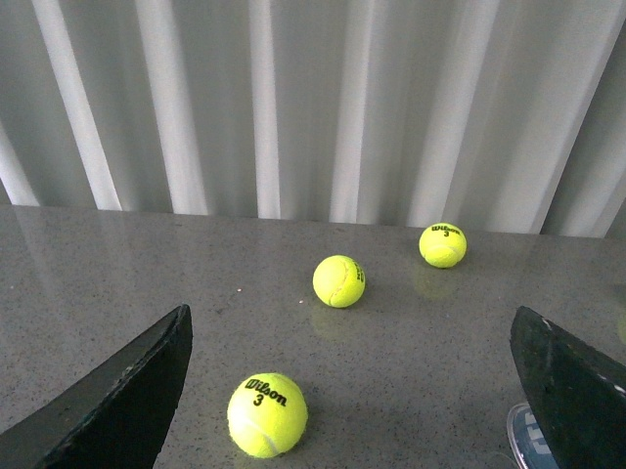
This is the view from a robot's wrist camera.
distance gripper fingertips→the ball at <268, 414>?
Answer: about 24.5 cm
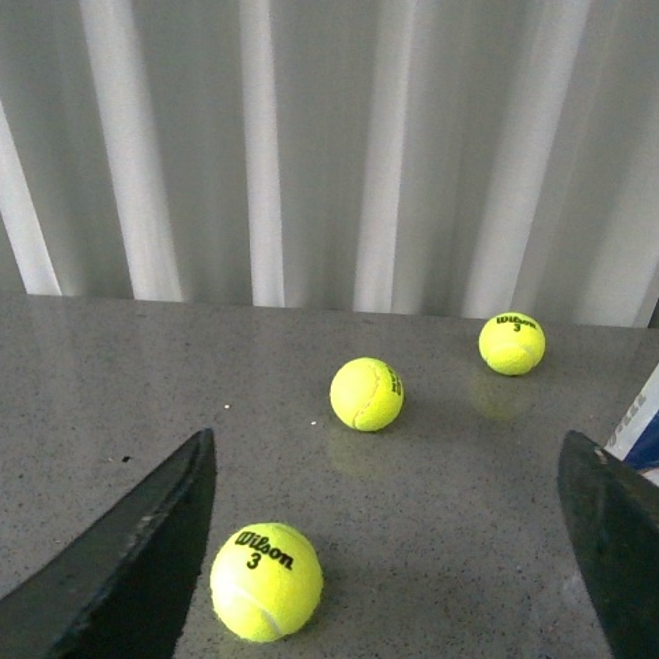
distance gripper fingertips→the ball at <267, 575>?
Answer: about 24.5 cm
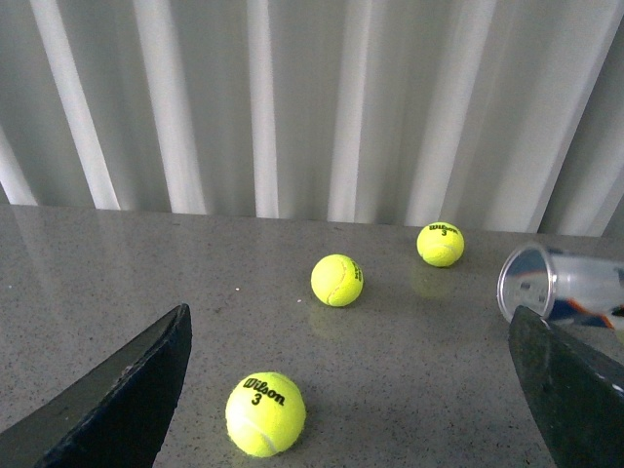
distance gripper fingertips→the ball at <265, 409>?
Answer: about 24.4 cm
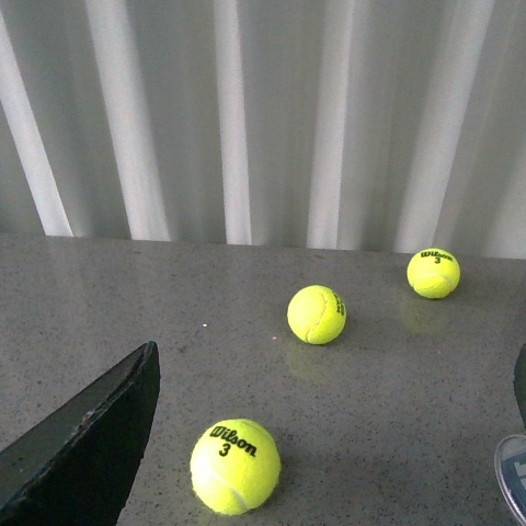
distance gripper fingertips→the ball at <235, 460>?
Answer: about 24.4 cm
